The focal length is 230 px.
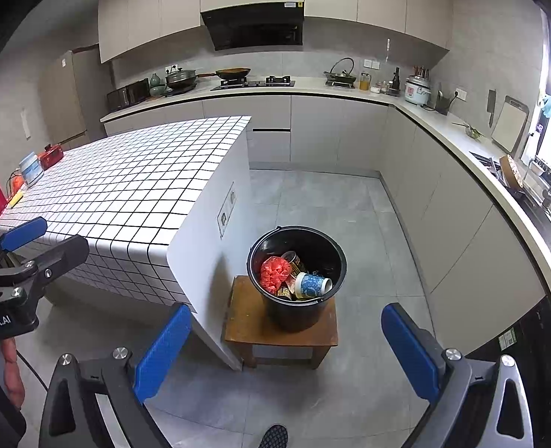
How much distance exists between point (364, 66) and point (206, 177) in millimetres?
2241

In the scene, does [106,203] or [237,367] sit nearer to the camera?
[106,203]

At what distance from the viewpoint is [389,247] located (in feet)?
4.700

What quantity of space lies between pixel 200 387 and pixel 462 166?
64.04 inches

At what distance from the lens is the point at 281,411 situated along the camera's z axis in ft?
2.475

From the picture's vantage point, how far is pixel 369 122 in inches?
67.15

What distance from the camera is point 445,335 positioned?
2.691 ft

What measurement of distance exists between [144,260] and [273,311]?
0.374 metres

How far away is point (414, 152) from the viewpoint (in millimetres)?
1276

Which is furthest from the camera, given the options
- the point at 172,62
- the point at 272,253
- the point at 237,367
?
the point at 172,62

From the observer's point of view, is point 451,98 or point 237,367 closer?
point 237,367

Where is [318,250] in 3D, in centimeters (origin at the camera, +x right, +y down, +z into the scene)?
(12.1, 7.4, 63.3)

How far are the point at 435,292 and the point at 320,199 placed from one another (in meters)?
1.136

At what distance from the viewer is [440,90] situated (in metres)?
1.411

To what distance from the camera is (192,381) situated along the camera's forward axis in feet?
2.779

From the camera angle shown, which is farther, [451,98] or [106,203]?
[451,98]

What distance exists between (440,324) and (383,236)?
2.494 ft

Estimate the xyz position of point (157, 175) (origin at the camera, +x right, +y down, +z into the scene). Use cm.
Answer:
(-28.7, -12.1, 49.4)

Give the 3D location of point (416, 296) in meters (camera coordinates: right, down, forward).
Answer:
(0.844, 0.426, 1.135)

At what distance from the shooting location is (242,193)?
0.868 metres

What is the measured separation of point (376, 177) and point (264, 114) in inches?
47.97

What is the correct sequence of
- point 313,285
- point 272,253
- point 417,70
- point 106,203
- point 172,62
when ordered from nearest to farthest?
point 106,203, point 313,285, point 272,253, point 417,70, point 172,62

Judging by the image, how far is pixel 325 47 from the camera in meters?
1.714
